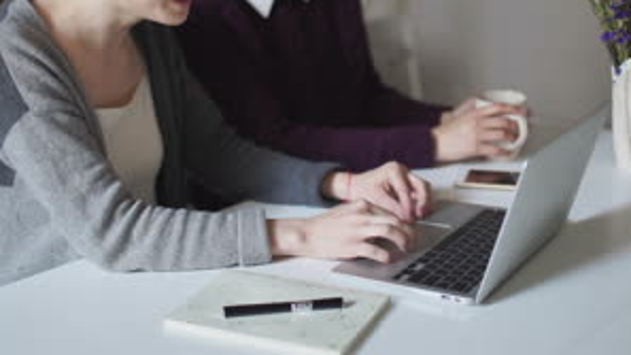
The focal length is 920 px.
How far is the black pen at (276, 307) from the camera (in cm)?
99.9
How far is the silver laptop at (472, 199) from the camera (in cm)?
111.3
